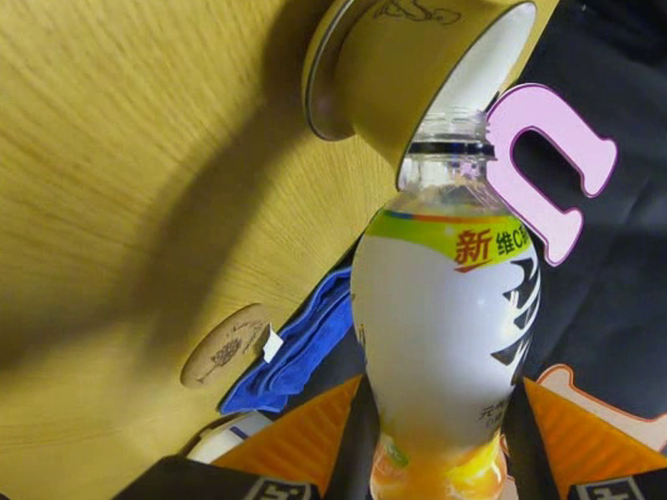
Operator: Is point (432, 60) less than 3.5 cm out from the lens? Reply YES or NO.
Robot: NO
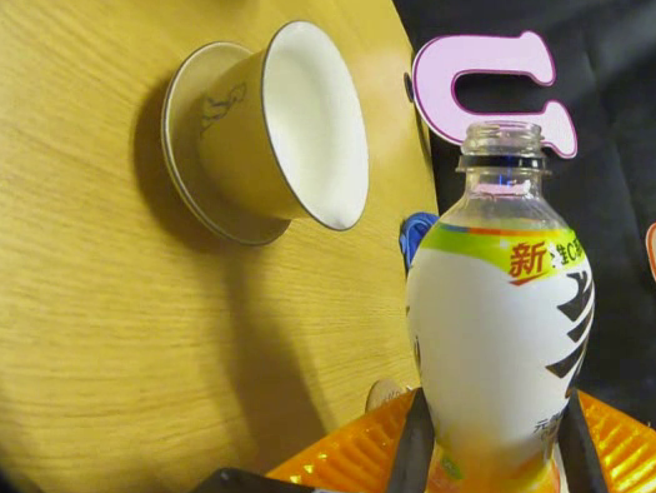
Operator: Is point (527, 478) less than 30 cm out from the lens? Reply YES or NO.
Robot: YES
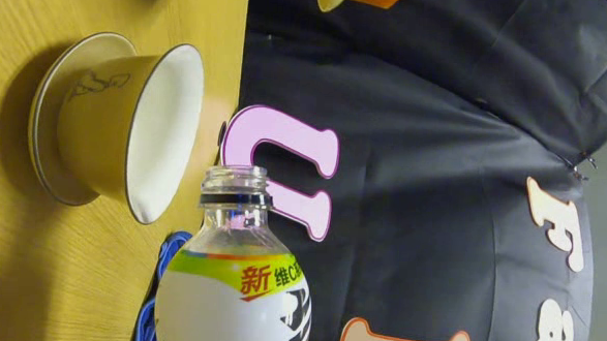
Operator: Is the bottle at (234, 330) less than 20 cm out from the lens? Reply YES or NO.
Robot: YES
